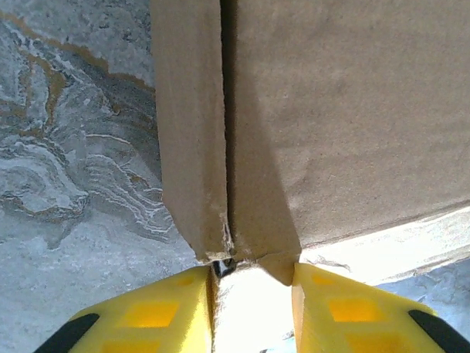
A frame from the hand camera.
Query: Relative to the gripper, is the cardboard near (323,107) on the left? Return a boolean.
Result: false
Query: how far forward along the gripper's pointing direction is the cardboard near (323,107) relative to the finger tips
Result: 10 mm
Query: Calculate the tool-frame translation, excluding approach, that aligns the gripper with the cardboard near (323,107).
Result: right: 19 mm, up: 52 mm
